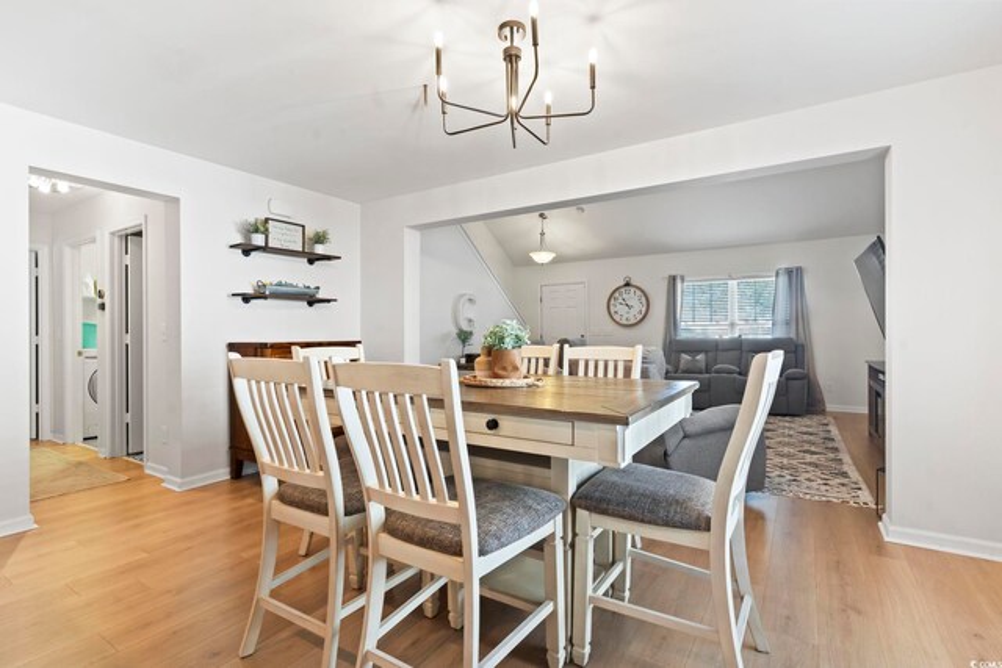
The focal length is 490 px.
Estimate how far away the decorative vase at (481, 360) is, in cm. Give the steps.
Opposite edges: (483, 346), (482, 378)
True size ≈ 14.4 cm
Apparent size = √((483 - 482)² + (378 - 346)²) = 32 px
Depth = focal length · true size / apparent size = 490 · 14.4 / 32 = 220.5 cm
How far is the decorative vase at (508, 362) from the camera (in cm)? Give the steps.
Opposite edges: (489, 364), (521, 364)
True size ≈ 13.5 cm
Apparent size = 521 - 489 = 32 px
Depth = focal length · true size / apparent size = 490 · 13.5 / 32 = 206.7 cm
